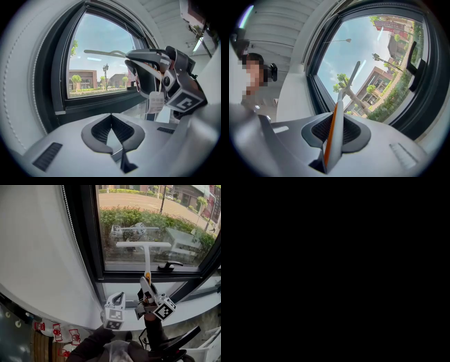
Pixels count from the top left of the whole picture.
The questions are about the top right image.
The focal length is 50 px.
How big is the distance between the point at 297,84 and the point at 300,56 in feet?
3.11

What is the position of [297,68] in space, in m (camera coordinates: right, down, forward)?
(-0.678, -0.310, 0.699)

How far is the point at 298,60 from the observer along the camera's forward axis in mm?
949

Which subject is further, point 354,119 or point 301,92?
point 301,92

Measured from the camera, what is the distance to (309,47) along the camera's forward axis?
0.84m

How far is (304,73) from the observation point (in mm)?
668

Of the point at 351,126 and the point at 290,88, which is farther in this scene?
the point at 290,88

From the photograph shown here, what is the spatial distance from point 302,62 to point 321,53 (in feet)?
2.66

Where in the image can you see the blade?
[352, 77]

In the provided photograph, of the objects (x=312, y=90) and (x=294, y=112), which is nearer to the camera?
(x=294, y=112)

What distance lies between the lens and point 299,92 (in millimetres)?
385

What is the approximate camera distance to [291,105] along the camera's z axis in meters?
0.26

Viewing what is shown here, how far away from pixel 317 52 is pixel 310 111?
57.1 centimetres

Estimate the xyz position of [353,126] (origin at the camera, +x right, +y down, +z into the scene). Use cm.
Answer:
(2.2, 5.7, 6.3)

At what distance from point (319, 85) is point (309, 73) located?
25.0cm

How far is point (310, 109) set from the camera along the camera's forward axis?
318 mm

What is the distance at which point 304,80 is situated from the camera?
1.784ft

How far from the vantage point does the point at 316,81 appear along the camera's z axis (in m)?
0.52
